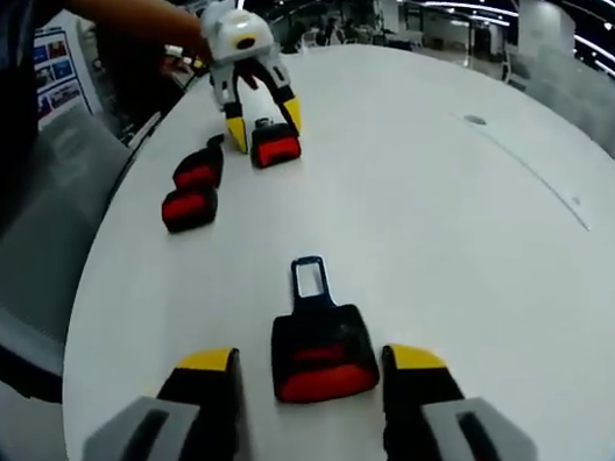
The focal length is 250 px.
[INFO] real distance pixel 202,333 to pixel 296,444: 92 millimetres
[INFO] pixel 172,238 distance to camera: 208 millimetres
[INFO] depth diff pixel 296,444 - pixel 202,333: -51 millimetres
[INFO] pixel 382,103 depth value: 372 millimetres
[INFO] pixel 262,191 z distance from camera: 234 millimetres
